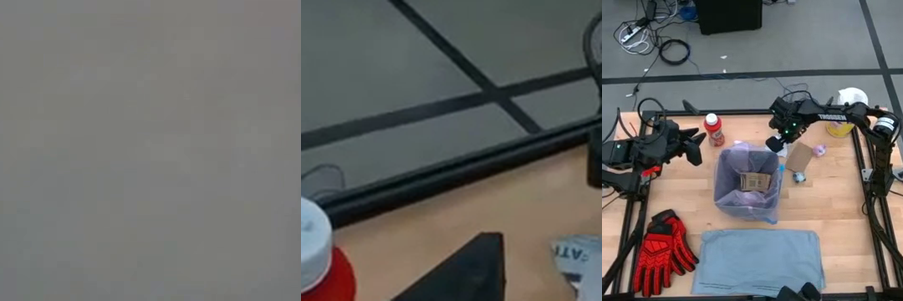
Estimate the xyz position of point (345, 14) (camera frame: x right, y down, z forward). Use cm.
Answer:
(-40.1, -53.2, 250.6)

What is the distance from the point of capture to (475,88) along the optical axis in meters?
2.30

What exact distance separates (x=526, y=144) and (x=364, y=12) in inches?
80.57

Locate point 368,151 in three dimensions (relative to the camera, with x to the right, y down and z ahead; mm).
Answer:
(-240, 3, 1911)

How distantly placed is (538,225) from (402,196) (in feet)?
0.40

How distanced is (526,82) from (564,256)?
192.1 centimetres

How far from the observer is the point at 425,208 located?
0.54 m

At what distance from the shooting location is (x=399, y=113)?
82.14 inches

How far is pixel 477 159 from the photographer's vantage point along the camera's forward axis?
22.95 inches

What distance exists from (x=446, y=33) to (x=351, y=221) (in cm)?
211.9

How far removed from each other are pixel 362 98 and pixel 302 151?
0.34 meters

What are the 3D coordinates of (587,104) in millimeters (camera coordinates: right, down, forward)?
(539, -184, 2383)

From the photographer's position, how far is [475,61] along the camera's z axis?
243.4cm

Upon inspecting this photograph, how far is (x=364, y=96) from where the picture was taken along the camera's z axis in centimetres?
212.1

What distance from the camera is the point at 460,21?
8.710 feet

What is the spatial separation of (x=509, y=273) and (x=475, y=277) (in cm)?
42.3

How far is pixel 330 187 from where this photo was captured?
5.767 ft

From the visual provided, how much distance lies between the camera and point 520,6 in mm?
2914
